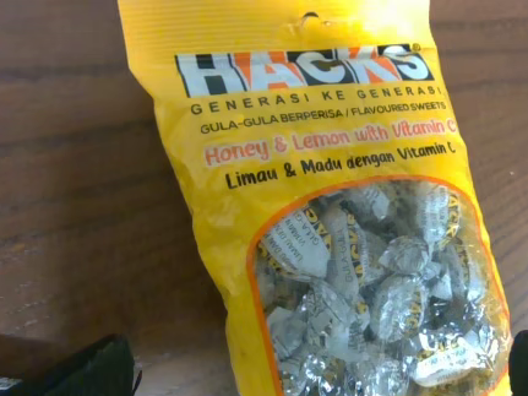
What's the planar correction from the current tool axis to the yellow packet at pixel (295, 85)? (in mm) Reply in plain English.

6 mm to the left and 57 mm up to line up with the yellow packet at pixel (295, 85).

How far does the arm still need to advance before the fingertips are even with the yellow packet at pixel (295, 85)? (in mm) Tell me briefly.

61 mm ahead.

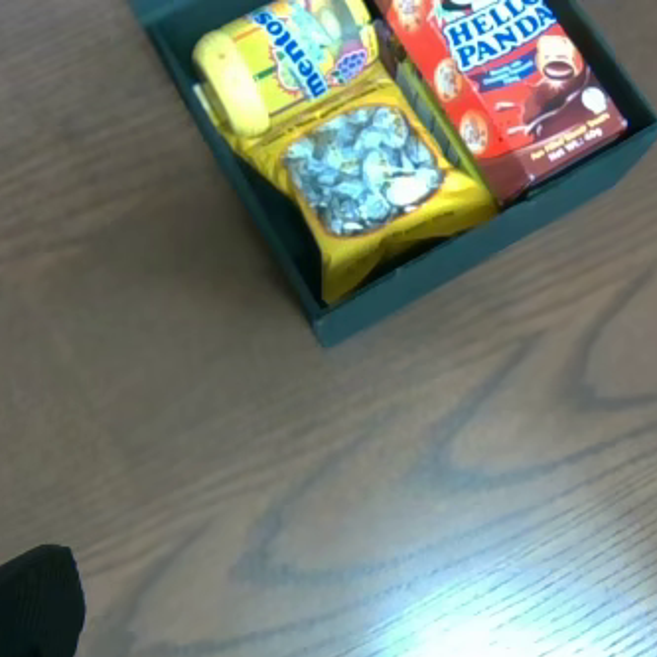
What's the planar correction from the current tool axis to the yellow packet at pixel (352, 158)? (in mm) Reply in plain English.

9 mm to the left and 15 mm up to line up with the yellow packet at pixel (352, 158).

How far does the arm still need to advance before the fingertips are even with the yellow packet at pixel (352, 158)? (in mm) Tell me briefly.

293 mm ahead.

